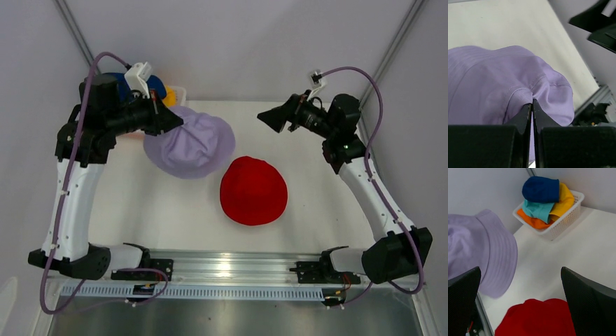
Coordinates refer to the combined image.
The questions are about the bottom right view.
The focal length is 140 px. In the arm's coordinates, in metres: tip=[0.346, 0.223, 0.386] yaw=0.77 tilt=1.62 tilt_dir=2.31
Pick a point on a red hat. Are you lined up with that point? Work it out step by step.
Red hat: pixel (538, 319)
Spot straight below the gripper: (587, 335)
Offset right in the picture ≈ -0.052 m
Offset up in the picture ≈ -0.004 m
Picture right, in the arm's axes = (cos(yaw), sin(yaw)) = (cos(0.77), sin(0.77)) = (0.718, 0.696)
Picture up, in the arm's axes = (-sin(yaw), cos(yaw)) = (-0.696, 0.718)
Move = offset right * picture right + offset up * picture up = -0.052 * (0.718, 0.696) + (-0.004) * (-0.696, 0.718) = (-0.035, -0.039) m
Goal = tip + move = (0.346, 0.223) + (-0.035, -0.039) = (0.311, 0.184) m
Distance to move = sqrt((-0.035)^2 + (-0.039)^2) = 0.052 m
Lined up (within 0.02 m)? 0.052 >= 0.02, so no
